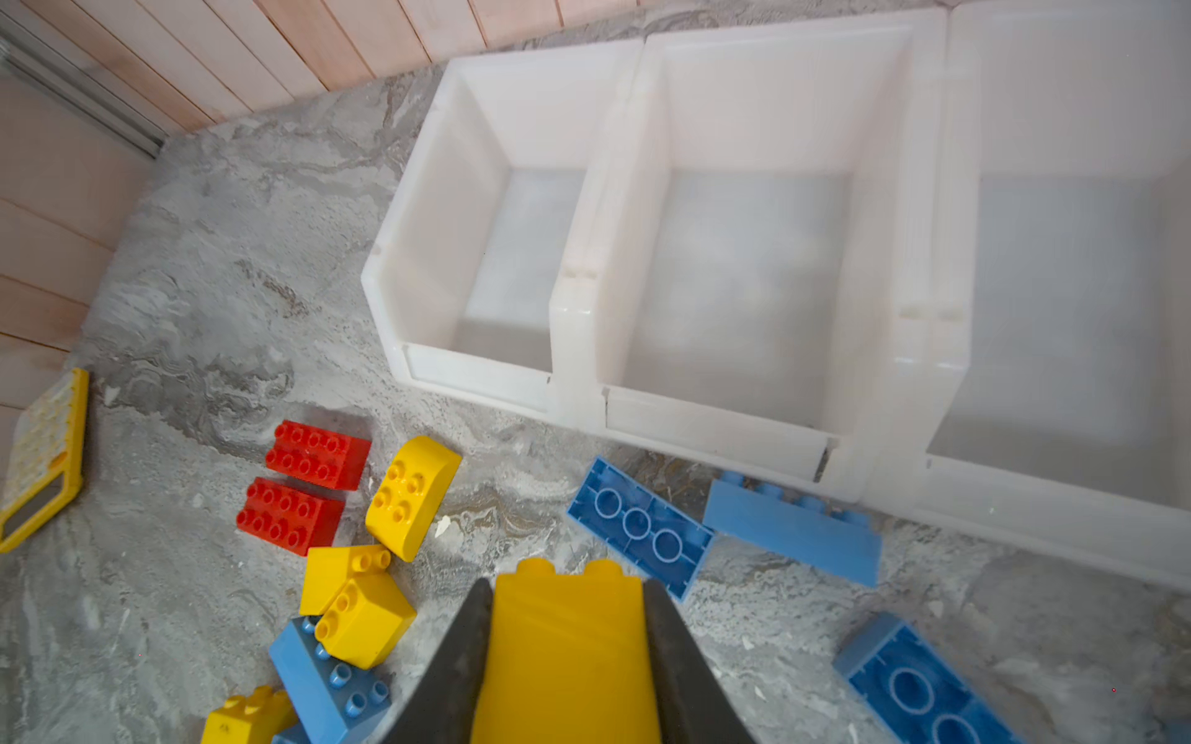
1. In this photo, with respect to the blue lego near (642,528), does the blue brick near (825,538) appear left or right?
right
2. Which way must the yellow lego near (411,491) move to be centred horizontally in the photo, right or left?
right
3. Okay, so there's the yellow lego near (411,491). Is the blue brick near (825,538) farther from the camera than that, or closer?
closer
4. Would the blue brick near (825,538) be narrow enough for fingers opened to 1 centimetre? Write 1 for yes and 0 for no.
0
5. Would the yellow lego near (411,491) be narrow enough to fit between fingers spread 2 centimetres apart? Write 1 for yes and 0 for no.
0
